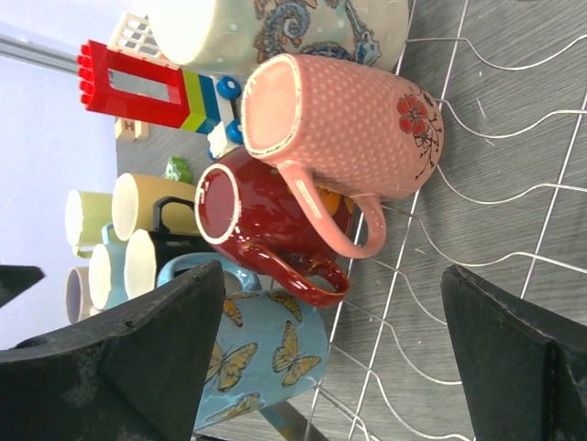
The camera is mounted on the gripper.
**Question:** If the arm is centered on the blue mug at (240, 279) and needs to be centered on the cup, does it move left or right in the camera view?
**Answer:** Right.

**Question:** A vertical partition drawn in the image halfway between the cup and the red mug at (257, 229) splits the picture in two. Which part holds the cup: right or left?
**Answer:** Right.

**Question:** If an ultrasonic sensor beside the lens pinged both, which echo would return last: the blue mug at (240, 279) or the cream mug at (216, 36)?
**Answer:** The blue mug.

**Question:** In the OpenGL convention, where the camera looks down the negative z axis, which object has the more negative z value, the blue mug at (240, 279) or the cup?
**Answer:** The blue mug.

